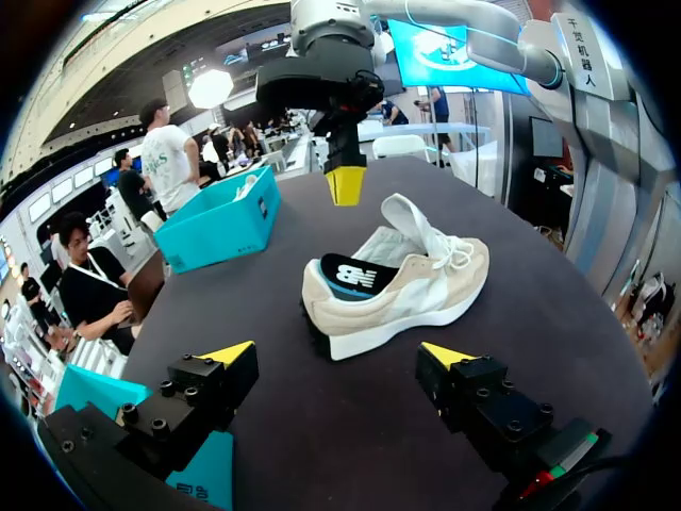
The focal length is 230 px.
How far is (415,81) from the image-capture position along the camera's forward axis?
119.2 centimetres

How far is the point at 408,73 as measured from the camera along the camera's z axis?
116.6 cm

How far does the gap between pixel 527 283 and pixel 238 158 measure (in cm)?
275.7

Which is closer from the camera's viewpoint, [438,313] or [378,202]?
[438,313]

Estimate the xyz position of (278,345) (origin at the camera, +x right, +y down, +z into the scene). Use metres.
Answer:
(-0.087, 0.122, 0.301)

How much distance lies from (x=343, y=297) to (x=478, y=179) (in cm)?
207.0

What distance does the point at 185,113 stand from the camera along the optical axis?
412.4cm

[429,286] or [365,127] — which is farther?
[365,127]

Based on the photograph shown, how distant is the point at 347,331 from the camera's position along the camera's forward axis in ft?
0.801

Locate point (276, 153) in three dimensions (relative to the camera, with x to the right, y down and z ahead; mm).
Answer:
(-730, -1246, 2356)

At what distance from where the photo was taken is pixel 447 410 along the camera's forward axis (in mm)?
66

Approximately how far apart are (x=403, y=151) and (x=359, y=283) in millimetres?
1566

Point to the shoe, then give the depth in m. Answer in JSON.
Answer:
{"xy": [399, 281], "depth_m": 0.222}

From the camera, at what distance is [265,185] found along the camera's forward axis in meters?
0.624

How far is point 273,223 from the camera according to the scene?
0.640 metres

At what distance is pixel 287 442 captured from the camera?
18.6 centimetres

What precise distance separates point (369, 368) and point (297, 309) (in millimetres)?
155
